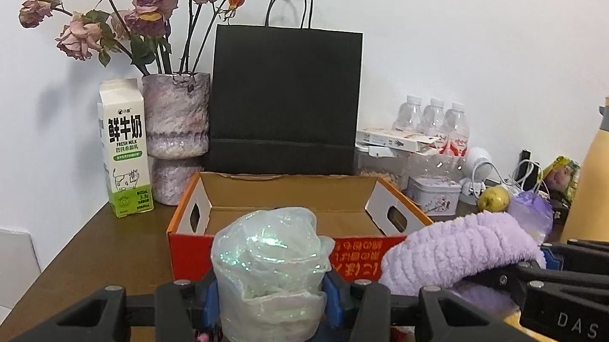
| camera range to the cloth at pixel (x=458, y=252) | 143 mm |
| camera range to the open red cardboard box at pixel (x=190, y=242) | 326 mm |
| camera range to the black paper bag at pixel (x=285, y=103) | 523 mm |
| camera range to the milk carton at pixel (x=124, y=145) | 480 mm |
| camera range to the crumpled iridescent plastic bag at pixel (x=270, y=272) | 111 mm |
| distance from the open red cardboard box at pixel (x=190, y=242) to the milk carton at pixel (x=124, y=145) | 257 mm |
